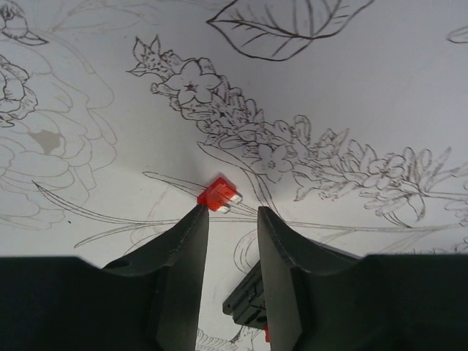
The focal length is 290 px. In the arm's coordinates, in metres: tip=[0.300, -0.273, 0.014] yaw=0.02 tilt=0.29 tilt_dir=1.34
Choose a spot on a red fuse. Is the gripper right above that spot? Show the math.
Red fuse: at (221, 193)
Where the gripper would land: (221, 203)
Offset right in the image ≈ 0.000 m
Offset up in the image ≈ 0.007 m
Image right, in the arm's axes = (cos(yaw), sin(yaw)) = (cos(0.02), sin(0.02)) = (1.000, 0.020)
Image up, in the arm's axes = (-sin(yaw), cos(yaw)) = (-0.020, 1.000)
Move = offset right × image right + offset up × image up = 0.000 × (1.000, 0.020) + 0.007 × (-0.020, 1.000) = (0.000, 0.007) m
Target = tip + move = (0.300, -0.273) + (0.000, 0.007) = (0.300, -0.266) m
Distance to move = √(0.000² + 0.007²) = 0.007 m
Lined up (within 0.02 m)? 0.007 < 0.02, so yes
